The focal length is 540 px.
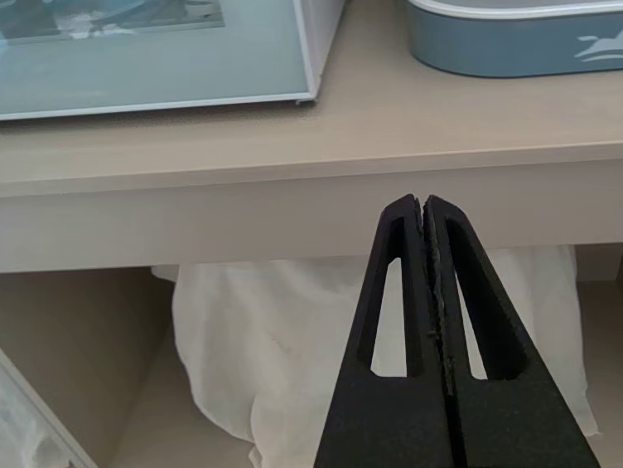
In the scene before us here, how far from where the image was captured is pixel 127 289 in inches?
34.60

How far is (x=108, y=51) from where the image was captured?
1.521 ft

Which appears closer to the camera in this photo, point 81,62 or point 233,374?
point 81,62

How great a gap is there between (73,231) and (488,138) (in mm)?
354

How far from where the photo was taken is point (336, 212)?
0.440 m

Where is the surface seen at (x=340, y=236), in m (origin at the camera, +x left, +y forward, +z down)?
(-0.026, 0.457, 0.001)

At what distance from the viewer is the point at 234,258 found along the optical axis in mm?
494

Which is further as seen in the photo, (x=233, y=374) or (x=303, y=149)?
(x=233, y=374)

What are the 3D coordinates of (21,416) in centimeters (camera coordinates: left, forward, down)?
(40.7, 81.3, 25.9)

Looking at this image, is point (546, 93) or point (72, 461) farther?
point (72, 461)

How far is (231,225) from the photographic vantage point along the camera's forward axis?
0.464 meters

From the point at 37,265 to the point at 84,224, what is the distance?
8.1 cm

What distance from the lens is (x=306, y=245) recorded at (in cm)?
47.0

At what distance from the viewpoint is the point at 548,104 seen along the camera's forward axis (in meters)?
0.425

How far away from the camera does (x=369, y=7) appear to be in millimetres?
683

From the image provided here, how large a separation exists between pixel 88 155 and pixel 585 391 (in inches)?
27.23

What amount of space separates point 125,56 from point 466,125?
0.283 meters

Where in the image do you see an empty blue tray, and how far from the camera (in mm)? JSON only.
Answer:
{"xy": [573, 35], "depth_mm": 440}
